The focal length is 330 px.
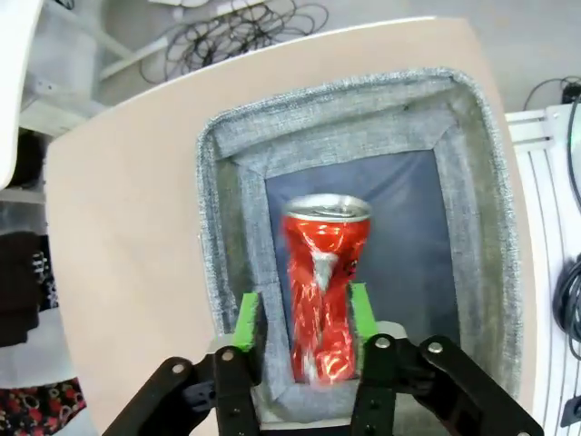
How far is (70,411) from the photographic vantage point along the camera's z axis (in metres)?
0.943

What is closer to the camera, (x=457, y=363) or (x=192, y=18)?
(x=457, y=363)

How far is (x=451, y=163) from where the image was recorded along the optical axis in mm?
266

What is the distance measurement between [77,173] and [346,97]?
1.198ft

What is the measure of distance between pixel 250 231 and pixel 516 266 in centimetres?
23.0

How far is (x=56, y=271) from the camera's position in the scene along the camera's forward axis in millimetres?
387

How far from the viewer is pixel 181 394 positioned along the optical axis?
9.1 centimetres

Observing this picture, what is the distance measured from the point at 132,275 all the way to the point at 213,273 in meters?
0.173

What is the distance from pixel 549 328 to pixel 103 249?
2.046 feet

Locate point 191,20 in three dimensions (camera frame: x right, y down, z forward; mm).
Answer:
(-491, -999, 1362)

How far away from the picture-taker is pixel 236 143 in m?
0.266

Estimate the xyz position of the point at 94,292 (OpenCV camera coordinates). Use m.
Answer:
(-0.252, 0.090, 0.366)

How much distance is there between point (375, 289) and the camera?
284mm

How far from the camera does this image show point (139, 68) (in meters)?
1.439

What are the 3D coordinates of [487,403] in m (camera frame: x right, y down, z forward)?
(0.055, 0.050, 0.070)

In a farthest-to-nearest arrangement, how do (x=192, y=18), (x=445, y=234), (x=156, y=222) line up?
(x=192, y=18) → (x=156, y=222) → (x=445, y=234)

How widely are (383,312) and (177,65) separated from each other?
4.933ft

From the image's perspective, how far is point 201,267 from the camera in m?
0.330

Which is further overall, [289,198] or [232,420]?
[289,198]

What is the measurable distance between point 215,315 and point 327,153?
0.169 m

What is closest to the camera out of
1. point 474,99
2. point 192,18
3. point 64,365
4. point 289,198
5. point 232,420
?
point 232,420

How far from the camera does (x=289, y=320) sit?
29.9 centimetres
